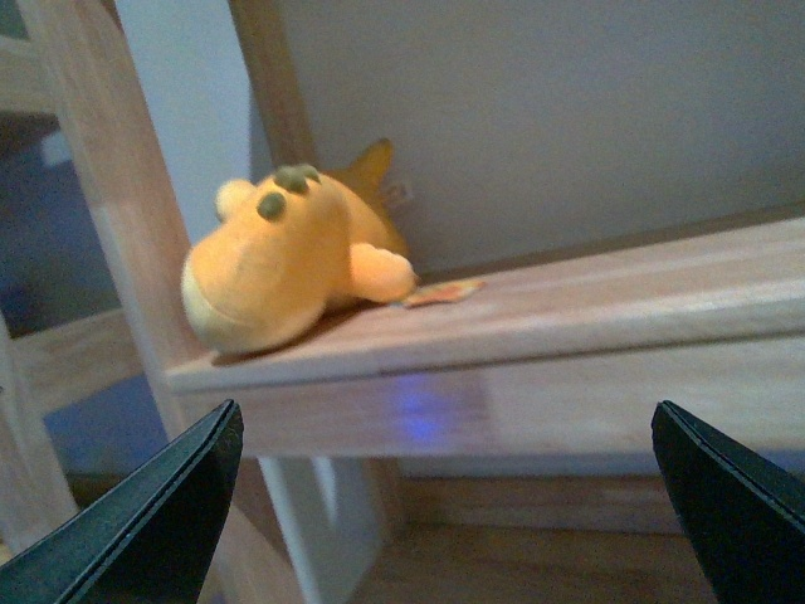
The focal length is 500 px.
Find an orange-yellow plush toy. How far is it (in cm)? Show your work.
Pixel: (292, 258)
Opposite edges: (274, 172), (314, 325)
Apparent size = √((314 - 274)² + (325 - 172)²) = 158 px
Actual size ≈ 11.6 cm
Distance = focal length × actual size / apparent size = 500 × 11.6 / 158 = 36.7 cm
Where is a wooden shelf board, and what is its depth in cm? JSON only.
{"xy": [591, 327], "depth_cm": 25.4}
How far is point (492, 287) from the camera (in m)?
0.397
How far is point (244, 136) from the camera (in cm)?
64.8
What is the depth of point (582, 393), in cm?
26.6
